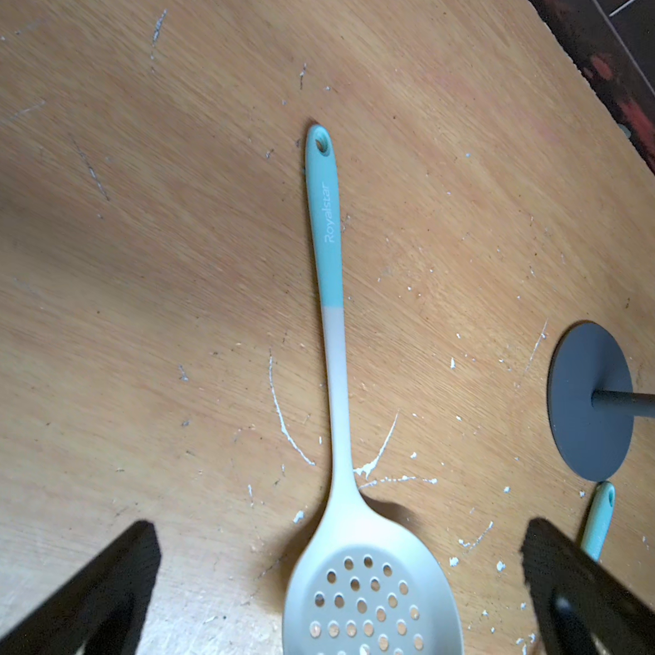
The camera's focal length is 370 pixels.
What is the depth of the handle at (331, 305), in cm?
21.2
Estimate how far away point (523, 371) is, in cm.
31.8
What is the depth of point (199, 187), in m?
0.206
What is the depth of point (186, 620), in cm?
18.5
